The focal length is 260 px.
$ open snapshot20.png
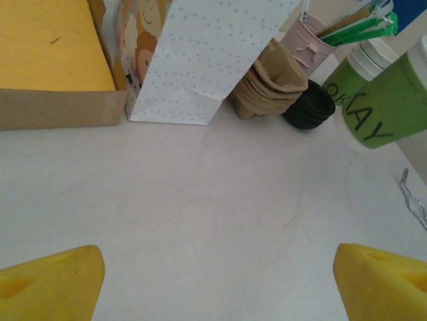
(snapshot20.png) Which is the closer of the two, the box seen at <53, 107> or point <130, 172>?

The box seen at <53, 107>.

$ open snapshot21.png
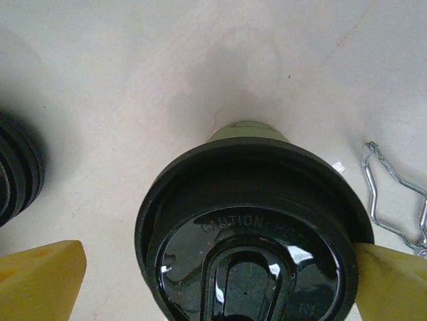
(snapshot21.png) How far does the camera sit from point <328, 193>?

4in.

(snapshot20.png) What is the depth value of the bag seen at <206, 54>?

11in.

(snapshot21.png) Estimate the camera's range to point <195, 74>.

7in.

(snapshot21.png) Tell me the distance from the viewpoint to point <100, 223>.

9in.

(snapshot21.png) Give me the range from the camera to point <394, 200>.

8in.

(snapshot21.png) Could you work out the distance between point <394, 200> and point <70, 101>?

10in.

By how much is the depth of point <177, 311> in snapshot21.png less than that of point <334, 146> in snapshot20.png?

16in.

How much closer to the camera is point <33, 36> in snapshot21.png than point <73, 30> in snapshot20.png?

6in.

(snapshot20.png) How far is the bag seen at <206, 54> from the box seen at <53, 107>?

6in.

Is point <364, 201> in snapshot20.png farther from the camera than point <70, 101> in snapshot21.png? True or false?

True.

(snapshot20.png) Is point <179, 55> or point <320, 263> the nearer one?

Point <179, 55>.

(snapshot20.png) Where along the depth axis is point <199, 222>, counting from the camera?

12in.

